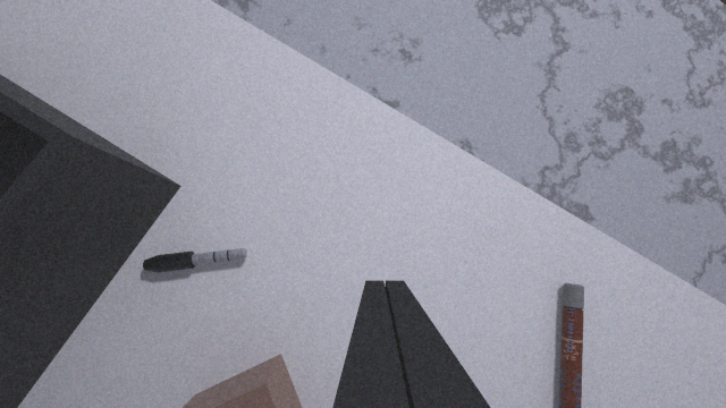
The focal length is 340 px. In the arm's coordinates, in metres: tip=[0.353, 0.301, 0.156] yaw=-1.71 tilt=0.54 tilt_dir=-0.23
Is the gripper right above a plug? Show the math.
Plug: at (191, 260)
Spot straight below the gripper: (359, 276)
Offset right in the image: about -0.096 m
Offset up in the image: about 0.009 m
Image right, in the arm's axes = (cos(yaw), sin(yaw)) = (cos(-1.71), sin(-1.71)) = (-0.139, -0.990)
Image up, in the arm's axes = (-sin(yaw), cos(yaw)) = (0.990, -0.139)
Move = offset right * image right + offset up * image up = -0.096 * (-0.139, -0.990) + 0.009 * (0.990, -0.139) = (0.022, 0.094) m
Target = tip + move = (0.353, 0.301) + (0.022, 0.094) = (0.375, 0.395) m
Length of the move = sqrt(0.022^2 + 0.094^2) = 0.097 m
Lined up (within 0.02 m)? 0.097 >= 0.02, so no
